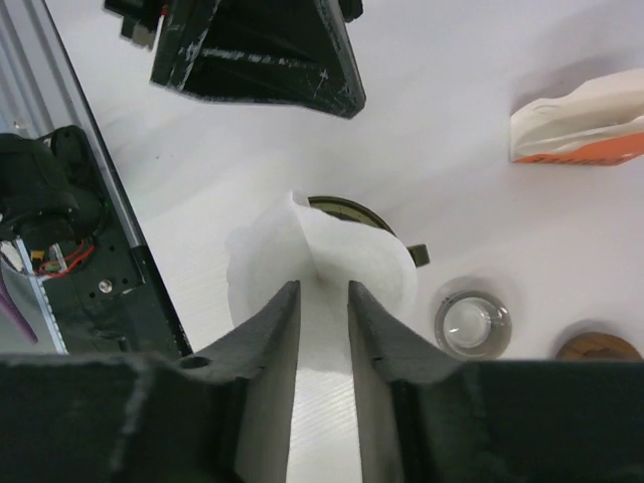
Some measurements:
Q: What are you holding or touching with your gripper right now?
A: Your fingers are open with nothing clearly gripped, though they are right at the thin white paper-like piece.
Q: At what distance from the camera does the filter at pixel [352, 262] appear? Answer in millimeters. A rough figure will do.
A: around 259 mm
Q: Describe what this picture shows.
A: Two dark gripper fingers reach over a white table towards a thin white paper-like piece lying over a dark round item, with a small clear cup, a white and orange packet and another black robot gripper nearby.
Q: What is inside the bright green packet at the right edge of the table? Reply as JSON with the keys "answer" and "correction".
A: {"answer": null, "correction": "The open packet at the right edge is white and orange, not bright green, and its contents can't be seen."}
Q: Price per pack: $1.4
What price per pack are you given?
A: $1.4 per pack
Q: Which is the closer of the two, the spot at [442, 317] or the spot at [152, 79]?
A: the spot at [152, 79]
